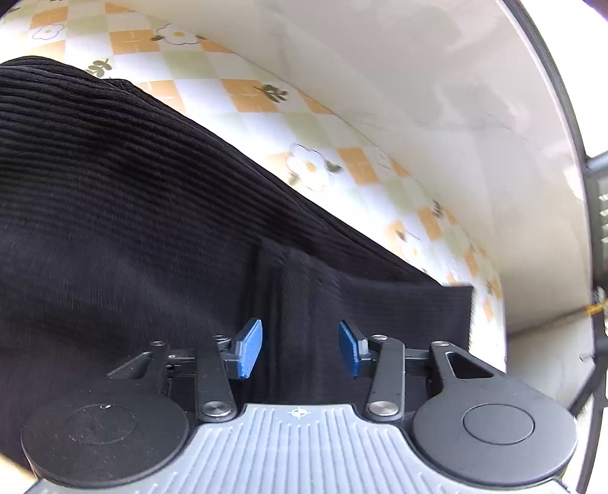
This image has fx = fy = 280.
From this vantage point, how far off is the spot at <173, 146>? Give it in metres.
Somewhere near 0.143 metres.
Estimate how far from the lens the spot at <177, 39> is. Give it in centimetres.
It's roughly 21.6 centimetres from the lens.
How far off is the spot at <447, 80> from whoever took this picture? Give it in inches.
11.5 inches.
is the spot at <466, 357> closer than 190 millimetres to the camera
Yep
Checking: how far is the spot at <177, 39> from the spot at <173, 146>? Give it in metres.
Roughly 0.197 metres.
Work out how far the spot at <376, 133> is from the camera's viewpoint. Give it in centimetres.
I'd say 37.0 centimetres.
